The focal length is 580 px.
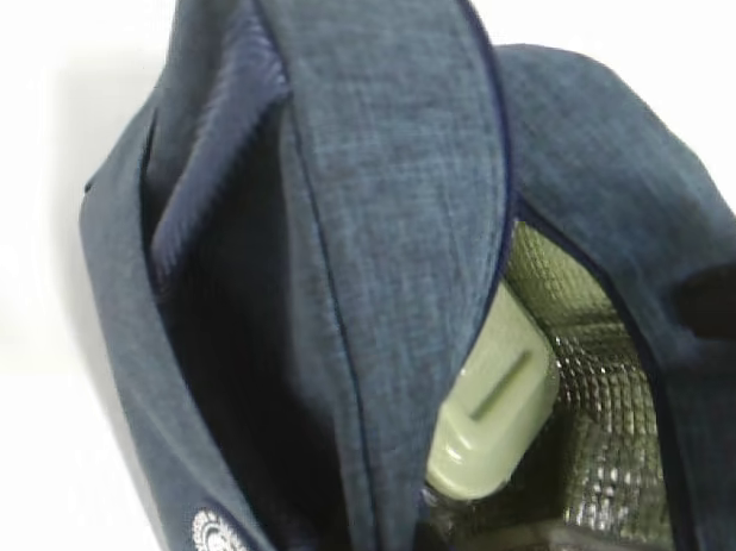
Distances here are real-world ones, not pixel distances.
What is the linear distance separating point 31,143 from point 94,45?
0.190ft

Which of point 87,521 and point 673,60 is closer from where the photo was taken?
point 87,521

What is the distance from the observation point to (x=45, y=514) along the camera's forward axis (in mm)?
249

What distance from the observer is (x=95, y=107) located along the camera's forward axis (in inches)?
11.07

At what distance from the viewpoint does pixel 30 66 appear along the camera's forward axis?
272 mm

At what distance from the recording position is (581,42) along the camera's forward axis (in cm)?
42.8

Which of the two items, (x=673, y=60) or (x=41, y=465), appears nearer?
(x=41, y=465)

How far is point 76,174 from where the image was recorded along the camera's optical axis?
27.3 centimetres

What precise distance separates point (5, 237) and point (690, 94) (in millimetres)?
488

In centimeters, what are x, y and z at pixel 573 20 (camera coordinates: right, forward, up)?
(15.1, 42.8, 18.8)

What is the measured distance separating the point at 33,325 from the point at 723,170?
0.498 m

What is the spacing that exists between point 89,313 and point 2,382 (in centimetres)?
4.3

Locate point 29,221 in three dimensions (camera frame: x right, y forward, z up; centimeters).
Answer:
(-15.0, 26.3, 2.4)

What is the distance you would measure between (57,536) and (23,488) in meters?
0.025

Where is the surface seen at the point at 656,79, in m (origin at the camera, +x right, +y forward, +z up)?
(0.226, 0.458, 0.154)

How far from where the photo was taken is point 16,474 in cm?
24.8

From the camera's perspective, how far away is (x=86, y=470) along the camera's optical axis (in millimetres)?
257

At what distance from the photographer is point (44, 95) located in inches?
10.75

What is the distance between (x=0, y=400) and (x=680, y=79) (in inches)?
19.97

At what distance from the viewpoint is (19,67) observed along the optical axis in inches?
10.64

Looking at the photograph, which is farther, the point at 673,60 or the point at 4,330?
the point at 673,60
